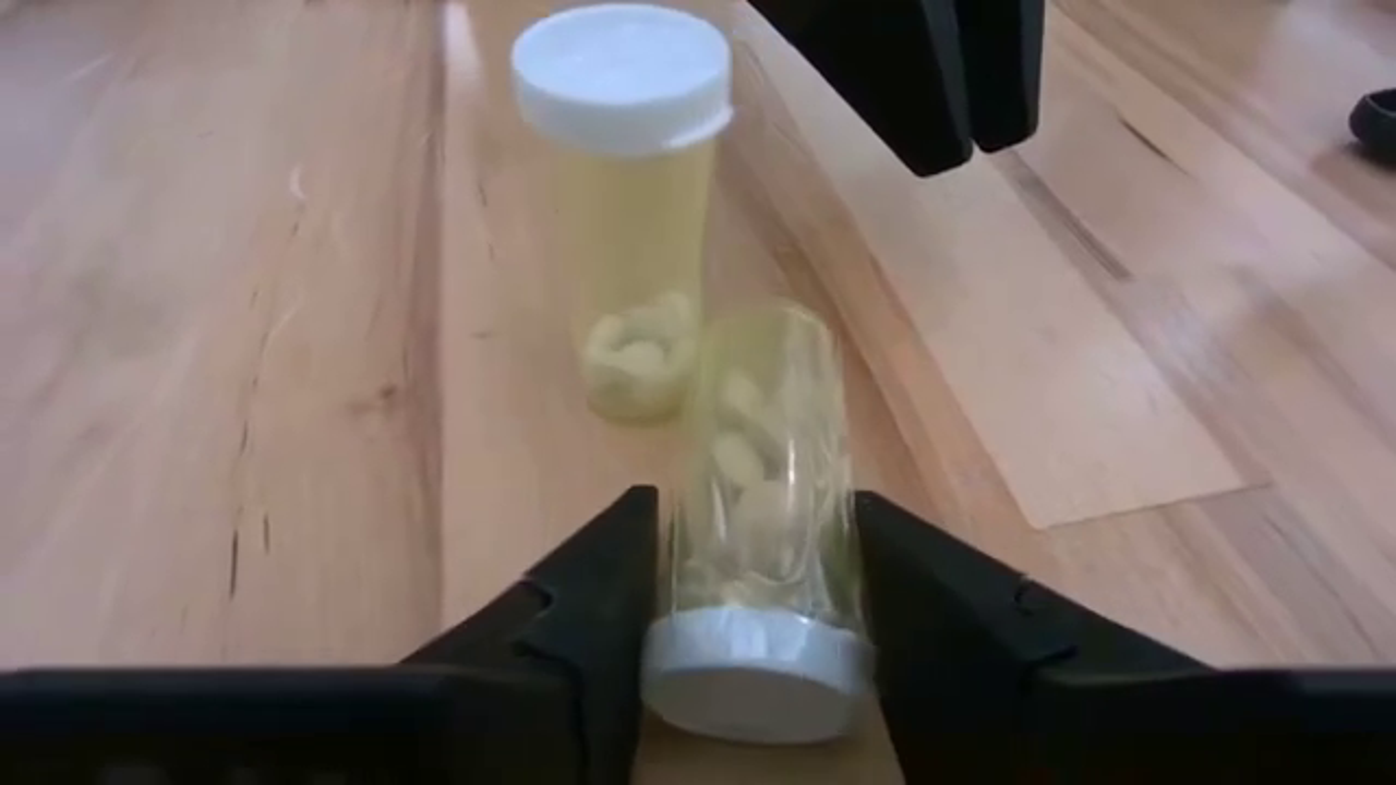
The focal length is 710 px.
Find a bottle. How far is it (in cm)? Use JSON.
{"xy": [757, 655], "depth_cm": 7.0}
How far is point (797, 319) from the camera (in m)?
0.107
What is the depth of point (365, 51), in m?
0.171
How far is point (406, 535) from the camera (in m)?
0.092
